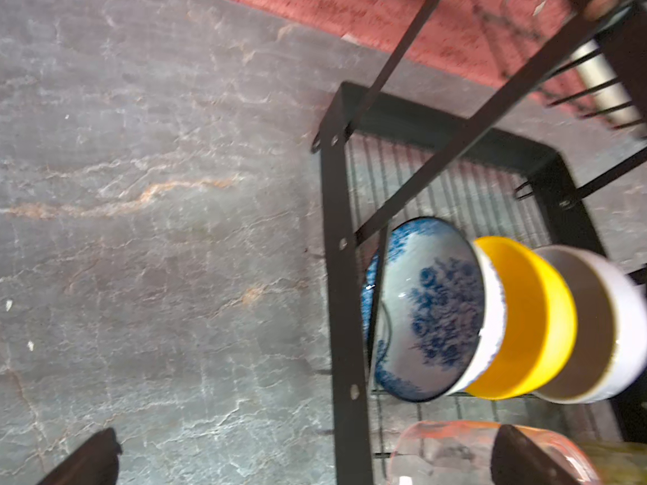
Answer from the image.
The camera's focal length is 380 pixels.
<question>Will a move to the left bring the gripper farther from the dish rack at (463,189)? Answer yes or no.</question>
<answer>yes</answer>
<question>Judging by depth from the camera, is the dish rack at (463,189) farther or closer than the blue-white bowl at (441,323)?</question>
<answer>farther</answer>
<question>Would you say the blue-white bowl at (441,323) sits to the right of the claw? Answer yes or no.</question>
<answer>yes</answer>
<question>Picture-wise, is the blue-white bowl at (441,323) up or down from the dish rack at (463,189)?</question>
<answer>down</answer>
